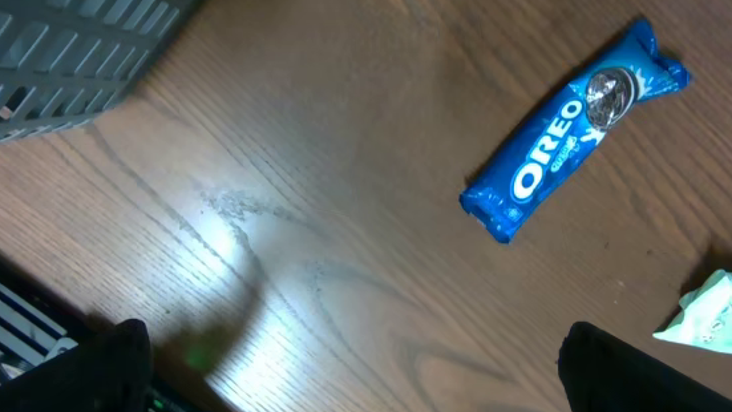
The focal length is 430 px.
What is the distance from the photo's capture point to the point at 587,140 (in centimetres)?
34.0

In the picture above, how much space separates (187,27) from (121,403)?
327mm

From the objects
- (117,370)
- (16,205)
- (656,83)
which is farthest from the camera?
(16,205)

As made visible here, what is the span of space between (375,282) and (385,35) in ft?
0.69

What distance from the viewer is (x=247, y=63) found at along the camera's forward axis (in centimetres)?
34.6

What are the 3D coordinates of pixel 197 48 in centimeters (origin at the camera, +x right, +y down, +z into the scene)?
(-13.8, -12.9, 34.3)

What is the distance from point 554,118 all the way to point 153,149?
0.33m

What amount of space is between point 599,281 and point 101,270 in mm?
443

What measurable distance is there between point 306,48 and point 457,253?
215mm

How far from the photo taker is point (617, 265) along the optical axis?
385 mm

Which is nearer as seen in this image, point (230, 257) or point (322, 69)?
point (322, 69)

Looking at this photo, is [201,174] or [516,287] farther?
[516,287]

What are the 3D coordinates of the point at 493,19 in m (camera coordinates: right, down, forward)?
(0.102, -0.150, 0.343)

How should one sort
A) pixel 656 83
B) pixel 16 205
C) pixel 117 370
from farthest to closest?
1. pixel 16 205
2. pixel 656 83
3. pixel 117 370

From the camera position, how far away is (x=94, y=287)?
380 mm

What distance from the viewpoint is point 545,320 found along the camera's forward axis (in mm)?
394

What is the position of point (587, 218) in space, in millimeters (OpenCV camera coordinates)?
(191, 11, 377)

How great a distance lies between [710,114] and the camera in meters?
0.36

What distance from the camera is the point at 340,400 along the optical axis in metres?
0.41

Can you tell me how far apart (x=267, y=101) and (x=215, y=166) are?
7.1cm

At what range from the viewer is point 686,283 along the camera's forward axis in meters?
0.39

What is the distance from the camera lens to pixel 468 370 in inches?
15.83
